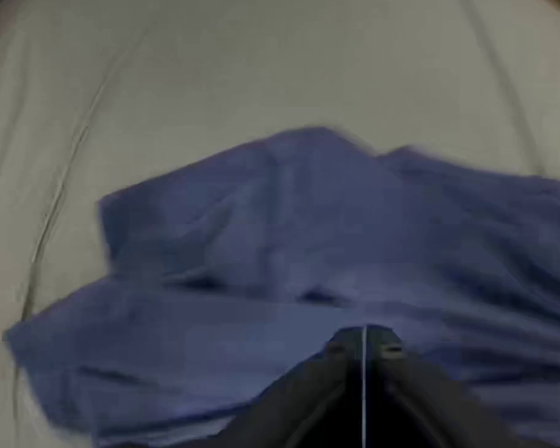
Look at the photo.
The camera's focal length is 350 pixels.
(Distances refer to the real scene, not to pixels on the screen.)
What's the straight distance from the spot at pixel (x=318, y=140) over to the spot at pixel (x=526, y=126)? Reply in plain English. They're about 252mm apart.
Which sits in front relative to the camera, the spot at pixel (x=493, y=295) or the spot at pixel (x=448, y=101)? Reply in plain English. Pretty sure it's the spot at pixel (x=493, y=295).
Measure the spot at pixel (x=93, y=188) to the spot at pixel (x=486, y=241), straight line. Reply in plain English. It comes to 353mm.
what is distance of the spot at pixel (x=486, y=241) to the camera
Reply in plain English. I'd estimate 247mm.
